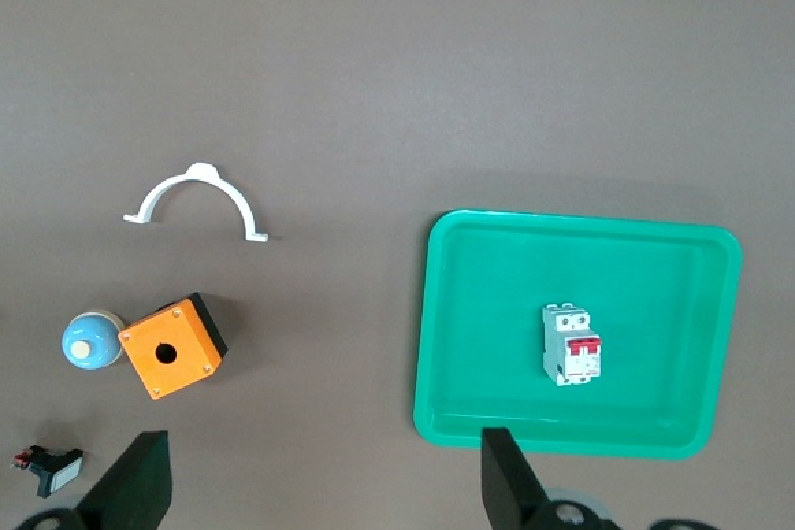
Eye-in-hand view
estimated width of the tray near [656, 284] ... 32.7 cm
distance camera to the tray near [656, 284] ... 58.2 cm
